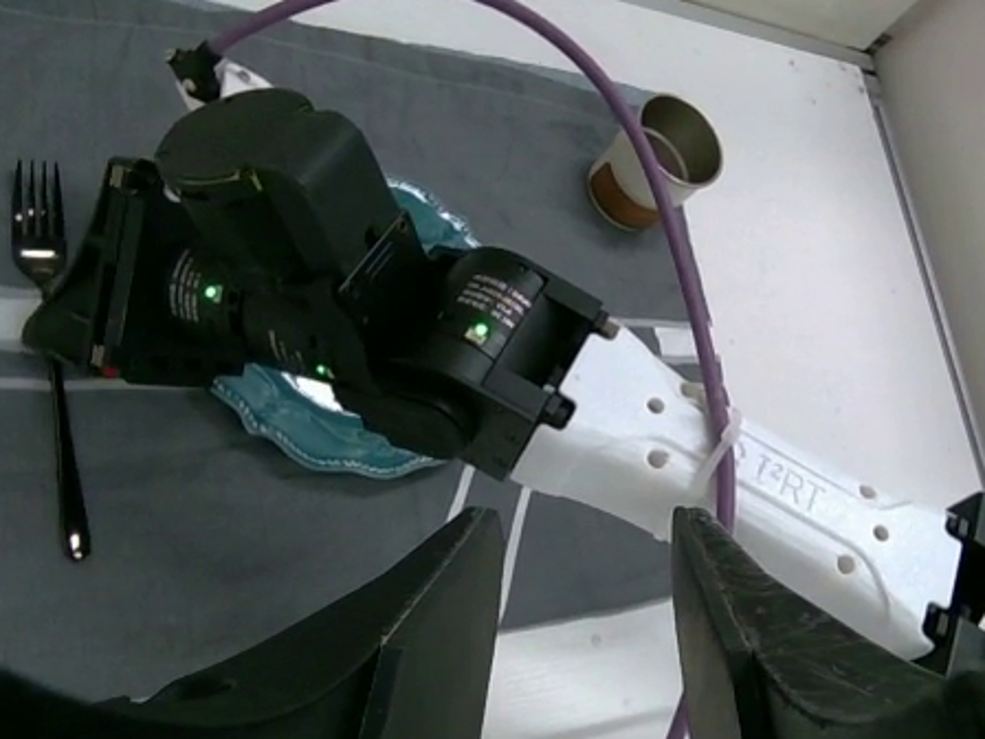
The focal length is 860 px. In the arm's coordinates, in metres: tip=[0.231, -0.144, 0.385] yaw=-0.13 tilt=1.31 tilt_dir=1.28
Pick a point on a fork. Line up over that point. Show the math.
Fork: pixel (40, 227)
Going straight down, the gripper lands at: (231, 683)
Error right in the picture ≈ -0.131 m
Error up in the picture ≈ 0.225 m
Picture right, in the arm's axes = (cos(yaw), sin(yaw)) = (cos(-0.13), sin(-0.13)) = (0.992, -0.130)
Picture up, in the arm's axes = (-sin(yaw), cos(yaw)) = (0.130, 0.992)
Move = error right × picture right + error up × picture up = -0.131 × (0.992, -0.130) + 0.225 × (0.130, 0.992) = (-0.101, 0.240) m
Target = tip + move = (0.231, -0.144) + (-0.101, 0.240) = (0.130, 0.096) m
Distance to move = √((-0.101)² + 0.240²) = 0.260 m
Already lined up (within 0.02 m)? 0.260 ≥ 0.02, so no
